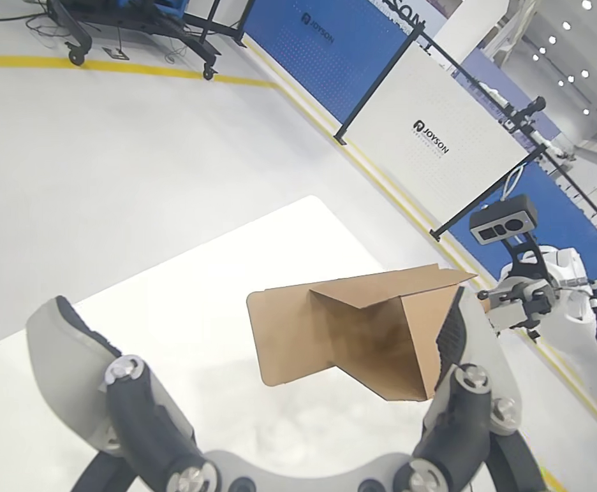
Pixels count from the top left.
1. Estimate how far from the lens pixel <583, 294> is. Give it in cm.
35.2
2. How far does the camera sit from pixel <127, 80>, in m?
1.810
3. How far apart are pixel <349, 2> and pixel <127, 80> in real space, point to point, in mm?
2179
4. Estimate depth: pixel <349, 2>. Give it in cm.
286.4
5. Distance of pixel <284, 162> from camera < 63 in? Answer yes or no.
no
